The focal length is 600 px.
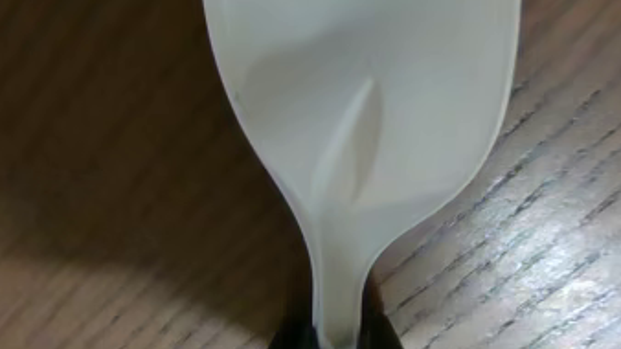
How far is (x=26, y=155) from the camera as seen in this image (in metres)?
0.085

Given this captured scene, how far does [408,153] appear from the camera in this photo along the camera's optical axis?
7.8cm

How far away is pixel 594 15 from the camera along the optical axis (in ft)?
0.232

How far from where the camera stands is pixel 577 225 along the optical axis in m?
0.083

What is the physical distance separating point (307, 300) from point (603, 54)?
0.054 metres

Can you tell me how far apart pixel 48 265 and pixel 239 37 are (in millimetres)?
48

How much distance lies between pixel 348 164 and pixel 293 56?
1.6cm

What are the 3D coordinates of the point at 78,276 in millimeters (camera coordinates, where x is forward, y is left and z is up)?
(94, 36, -16)

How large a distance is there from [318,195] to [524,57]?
0.106ft

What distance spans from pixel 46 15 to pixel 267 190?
3.6 centimetres

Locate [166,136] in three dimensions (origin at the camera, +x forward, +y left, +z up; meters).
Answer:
(0.082, 0.020, 0.005)

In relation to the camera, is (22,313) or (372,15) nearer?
(372,15)

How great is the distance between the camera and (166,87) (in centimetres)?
7.9

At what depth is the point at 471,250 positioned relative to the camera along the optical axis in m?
0.087

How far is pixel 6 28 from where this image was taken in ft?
0.253

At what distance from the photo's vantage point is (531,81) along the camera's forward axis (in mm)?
75

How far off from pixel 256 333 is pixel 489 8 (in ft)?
0.198

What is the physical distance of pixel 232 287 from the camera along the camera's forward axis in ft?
0.304

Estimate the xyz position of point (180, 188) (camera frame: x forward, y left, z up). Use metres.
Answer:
(0.085, 0.018, -0.002)

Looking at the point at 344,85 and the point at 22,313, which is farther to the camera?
the point at 22,313
